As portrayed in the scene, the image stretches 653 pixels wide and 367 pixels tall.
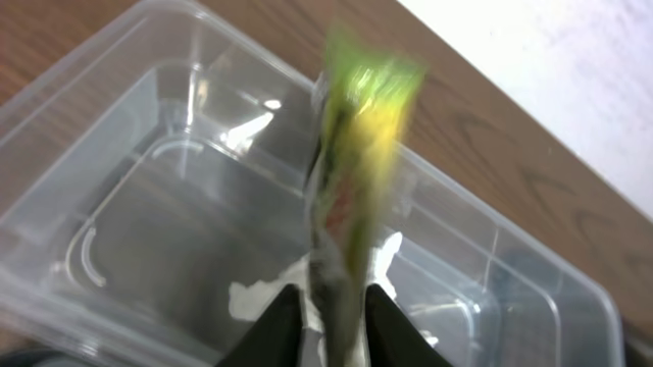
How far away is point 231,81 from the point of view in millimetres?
175

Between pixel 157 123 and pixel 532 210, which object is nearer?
pixel 157 123

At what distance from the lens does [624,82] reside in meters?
0.36

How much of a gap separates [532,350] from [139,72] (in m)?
0.30

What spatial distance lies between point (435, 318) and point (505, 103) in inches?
12.25

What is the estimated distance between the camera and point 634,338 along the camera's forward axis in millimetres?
380

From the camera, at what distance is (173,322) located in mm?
192

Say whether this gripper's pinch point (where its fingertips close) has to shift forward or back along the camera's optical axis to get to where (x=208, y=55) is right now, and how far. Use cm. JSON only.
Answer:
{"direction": "forward", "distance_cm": 7.0}

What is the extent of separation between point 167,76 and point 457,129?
30.6 centimetres

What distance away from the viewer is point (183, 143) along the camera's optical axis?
22.7 centimetres

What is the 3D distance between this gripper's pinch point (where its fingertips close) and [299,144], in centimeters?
12.7

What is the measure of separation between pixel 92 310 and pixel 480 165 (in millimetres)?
366

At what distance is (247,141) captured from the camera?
24.0cm

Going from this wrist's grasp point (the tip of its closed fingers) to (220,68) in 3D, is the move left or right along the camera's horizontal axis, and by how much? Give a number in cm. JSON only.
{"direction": "left", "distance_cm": 5.5}

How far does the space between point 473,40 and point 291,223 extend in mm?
323

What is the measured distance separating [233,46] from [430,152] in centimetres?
24.2

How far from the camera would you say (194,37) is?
158mm

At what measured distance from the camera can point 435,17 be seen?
0.39 meters

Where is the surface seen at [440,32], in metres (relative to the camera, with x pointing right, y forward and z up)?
(0.136, 0.402, 0.186)

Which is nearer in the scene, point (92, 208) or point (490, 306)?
point (92, 208)

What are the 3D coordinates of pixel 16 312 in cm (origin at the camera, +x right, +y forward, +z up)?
(-15.4, 16.2, -6.3)

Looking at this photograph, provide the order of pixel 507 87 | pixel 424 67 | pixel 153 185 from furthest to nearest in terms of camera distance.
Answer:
pixel 507 87
pixel 424 67
pixel 153 185

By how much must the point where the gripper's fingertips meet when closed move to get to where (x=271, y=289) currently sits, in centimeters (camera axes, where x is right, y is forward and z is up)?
(-3.7, 12.7, -3.6)

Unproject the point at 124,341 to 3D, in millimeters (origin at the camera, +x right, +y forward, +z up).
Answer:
(-110, 177, -85)

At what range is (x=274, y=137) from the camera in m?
0.21

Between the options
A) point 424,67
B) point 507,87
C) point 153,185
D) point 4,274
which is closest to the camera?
point 4,274
